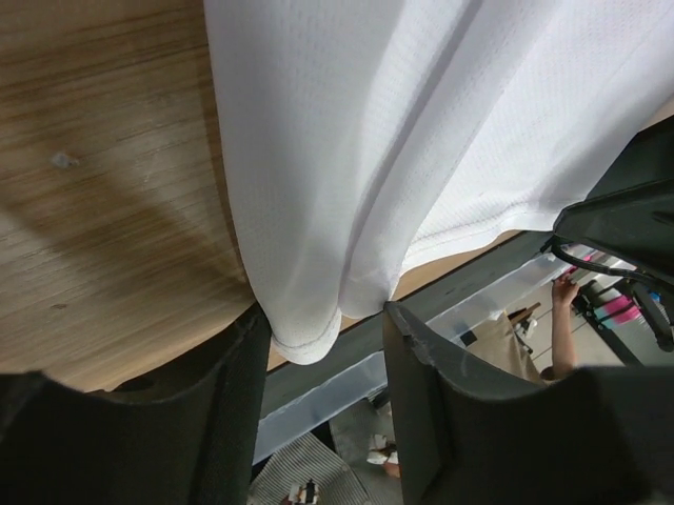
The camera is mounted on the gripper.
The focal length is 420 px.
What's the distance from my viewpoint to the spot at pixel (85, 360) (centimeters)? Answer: approximately 11.3 cm
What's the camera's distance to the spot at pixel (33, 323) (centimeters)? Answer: approximately 8.8 cm
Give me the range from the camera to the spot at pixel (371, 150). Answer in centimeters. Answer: approximately 10.2 cm
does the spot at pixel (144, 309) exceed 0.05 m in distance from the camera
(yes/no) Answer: yes
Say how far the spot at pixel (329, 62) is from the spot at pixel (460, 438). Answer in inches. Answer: approximately 2.6 in
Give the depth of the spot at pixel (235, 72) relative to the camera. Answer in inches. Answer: approximately 2.5 in
